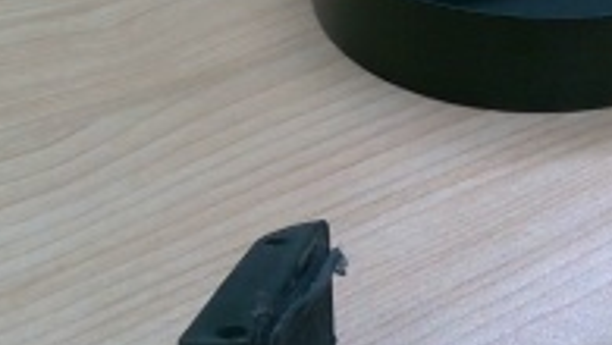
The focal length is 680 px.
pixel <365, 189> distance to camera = 17.5 centimetres.
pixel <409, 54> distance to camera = 19.1 centimetres.
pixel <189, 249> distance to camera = 17.0 centimetres.
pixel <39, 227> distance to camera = 18.3 centimetres.
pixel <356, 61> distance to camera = 21.1 centimetres.
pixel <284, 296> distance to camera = 8.1 centimetres.
